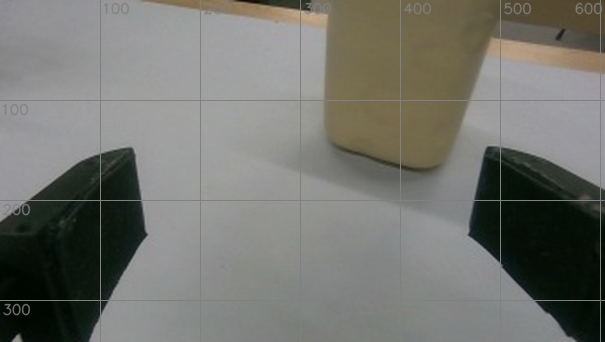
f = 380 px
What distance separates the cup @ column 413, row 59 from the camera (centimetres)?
19.7 centimetres

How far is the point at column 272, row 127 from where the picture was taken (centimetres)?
28.3 centimetres

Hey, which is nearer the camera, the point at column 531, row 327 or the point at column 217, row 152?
the point at column 531, row 327

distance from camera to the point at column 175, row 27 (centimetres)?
43.4 centimetres

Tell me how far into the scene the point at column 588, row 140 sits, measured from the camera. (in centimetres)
26.9 centimetres

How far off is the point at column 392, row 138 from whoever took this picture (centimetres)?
23.2 centimetres

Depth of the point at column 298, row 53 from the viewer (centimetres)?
37.8 centimetres

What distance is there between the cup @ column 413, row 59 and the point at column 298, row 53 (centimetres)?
19.9 centimetres

